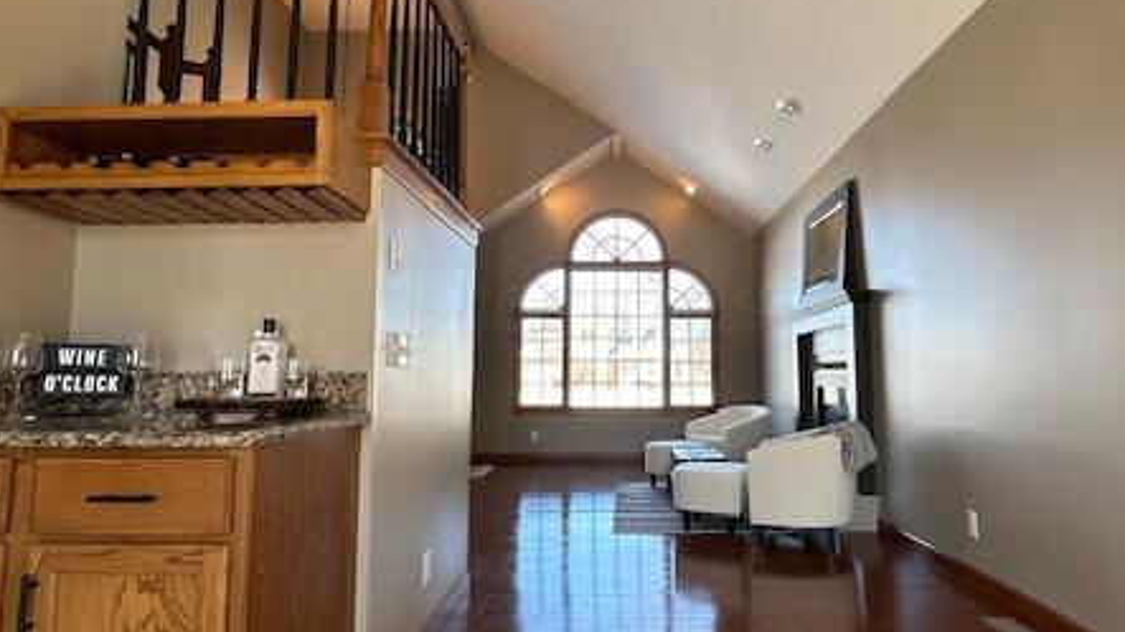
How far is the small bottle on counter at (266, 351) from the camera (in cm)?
201.2
